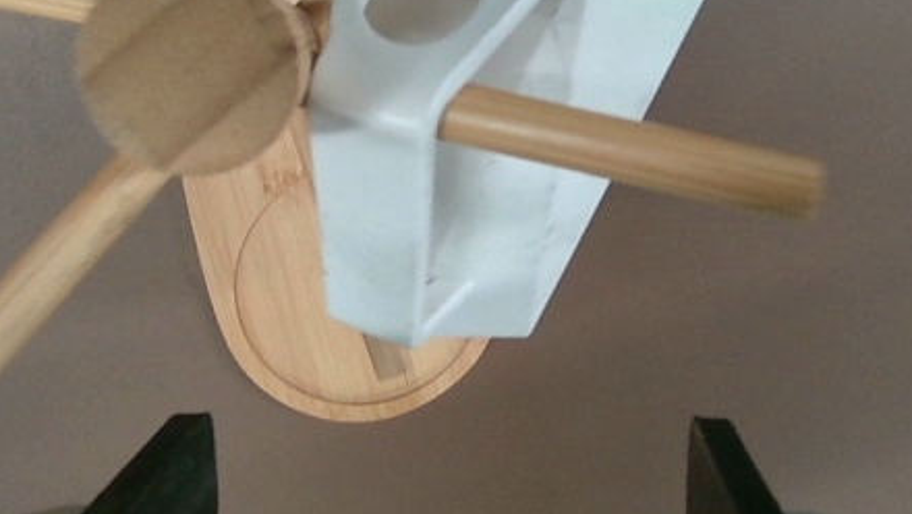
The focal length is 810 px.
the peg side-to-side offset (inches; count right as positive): 1.3
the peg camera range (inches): 4.4
